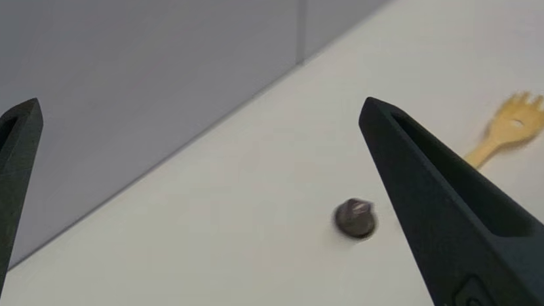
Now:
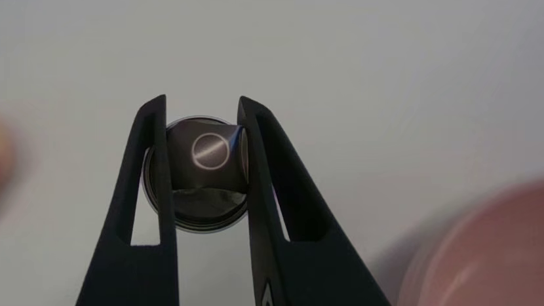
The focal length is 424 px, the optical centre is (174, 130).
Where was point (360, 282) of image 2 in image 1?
on the gripper
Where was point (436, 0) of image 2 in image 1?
[381, 258]
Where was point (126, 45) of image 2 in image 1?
[142, 303]
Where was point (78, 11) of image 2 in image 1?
[106, 274]
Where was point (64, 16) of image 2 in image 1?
[96, 278]
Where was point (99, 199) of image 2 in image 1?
out of view
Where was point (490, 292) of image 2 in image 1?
out of view
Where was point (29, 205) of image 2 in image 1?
out of view
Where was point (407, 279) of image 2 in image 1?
out of view
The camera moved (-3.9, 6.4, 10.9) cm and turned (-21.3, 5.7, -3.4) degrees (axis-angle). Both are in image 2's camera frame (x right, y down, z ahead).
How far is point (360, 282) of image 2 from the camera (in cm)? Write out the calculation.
In image 1: it moves with the camera, so can't triangulate
Depth ≈ 7.1 cm
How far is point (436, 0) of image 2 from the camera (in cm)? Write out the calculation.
In image 1: (381, 258)
Lens distortion: small
Corrected for the turn = (381, 258) rotated by (21.3, -5.7, 3.4) degrees = (320, 105)
Shift in x = 320 − 436 = -116 px
Pixels from centre = 320 − 174 = 146 px
Depth = (focal length × move right − pixels from centre × move ahead) ÷ shift = (424 × (-3.9) − 146 × 10.9) ÷ (-116) = (-1653.6 − 1591.4) ÷ (-116) = -3245 ÷ (-116) = 28.0 cm
